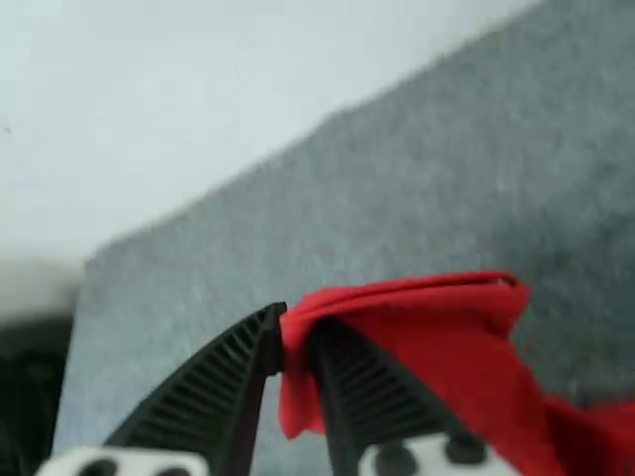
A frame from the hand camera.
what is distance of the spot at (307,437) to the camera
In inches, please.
12 inches

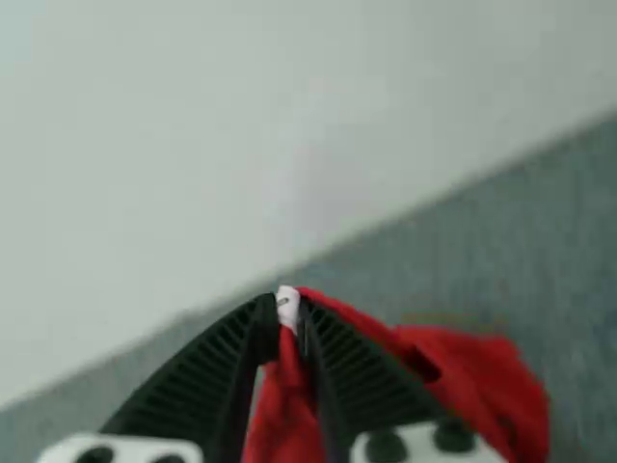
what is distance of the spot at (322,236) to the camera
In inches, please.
22 inches

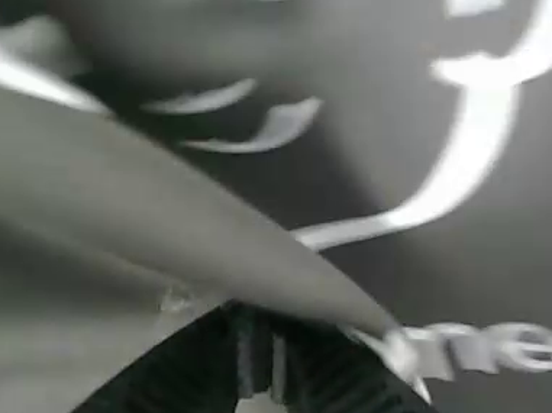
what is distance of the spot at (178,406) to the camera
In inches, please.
4 inches

